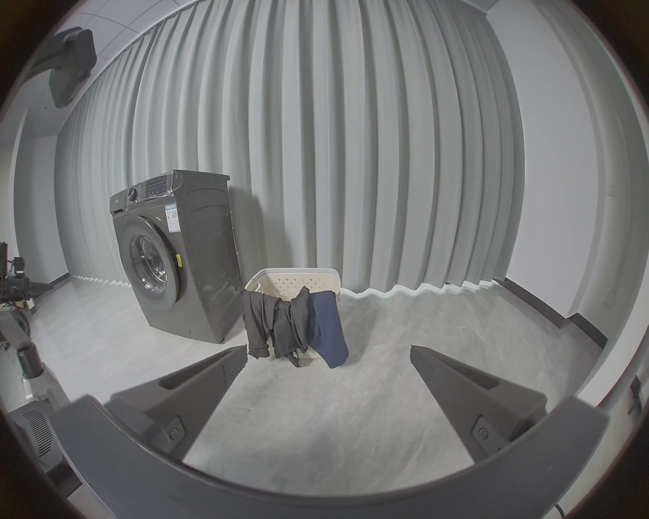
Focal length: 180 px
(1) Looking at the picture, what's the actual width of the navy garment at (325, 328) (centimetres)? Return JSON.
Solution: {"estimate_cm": 12.0}
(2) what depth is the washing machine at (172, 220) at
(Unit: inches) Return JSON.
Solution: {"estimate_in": 21.5}
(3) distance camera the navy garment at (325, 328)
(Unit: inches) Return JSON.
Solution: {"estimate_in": 22.9}
